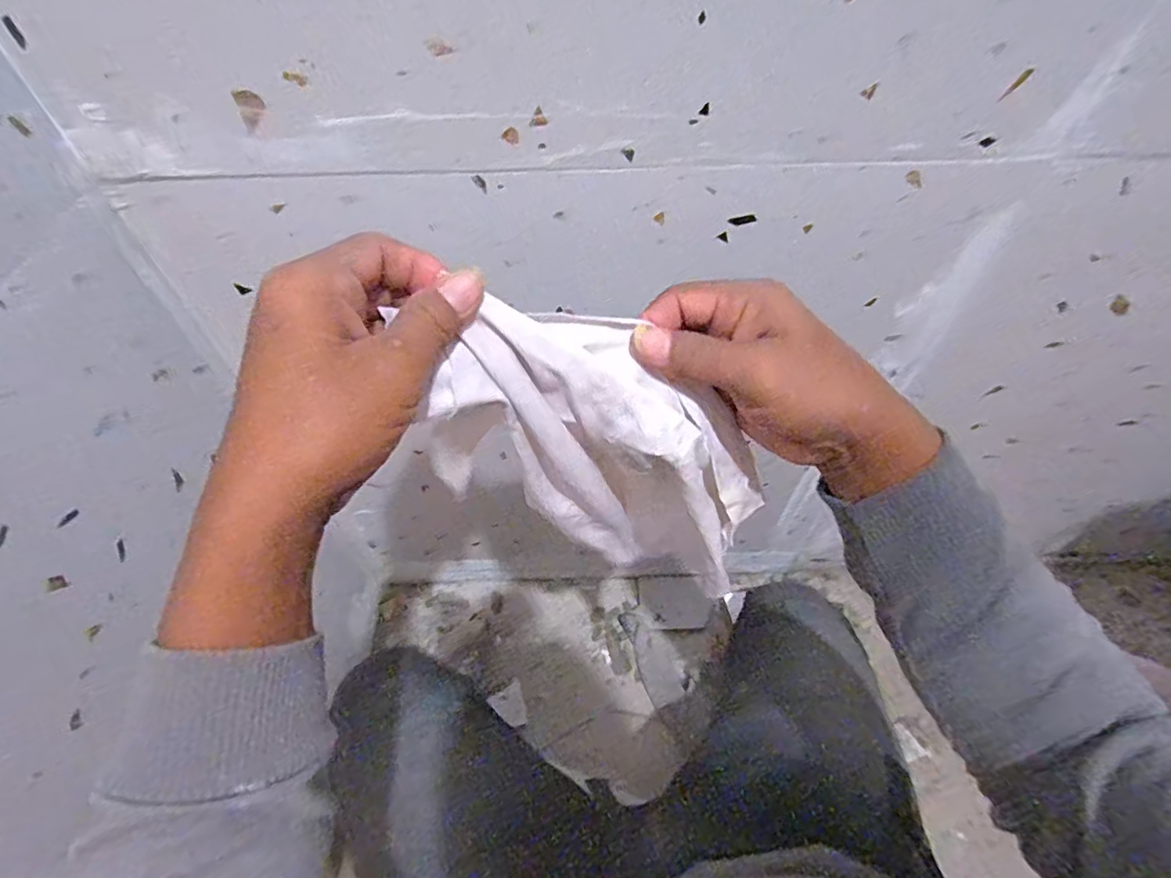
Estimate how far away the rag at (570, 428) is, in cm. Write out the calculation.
Opposite edges: (443, 362), (763, 504)
Physical span: about 19.3 cm
Apparent span = sqrt((763 - 443)^2 + (504 - 362)^2) = 350 px
Focal length: about 590 px
Distance = focal length * physical span / apparent span = 590 * 19.3 / 350 = 32.5 cm
